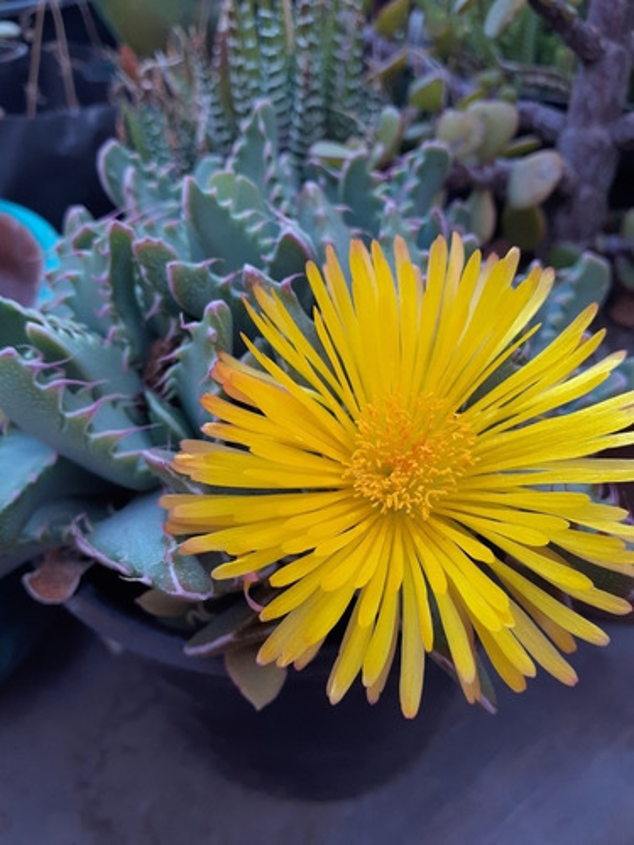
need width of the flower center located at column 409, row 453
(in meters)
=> 0.015
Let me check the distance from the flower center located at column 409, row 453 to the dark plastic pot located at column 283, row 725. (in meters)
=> 0.059
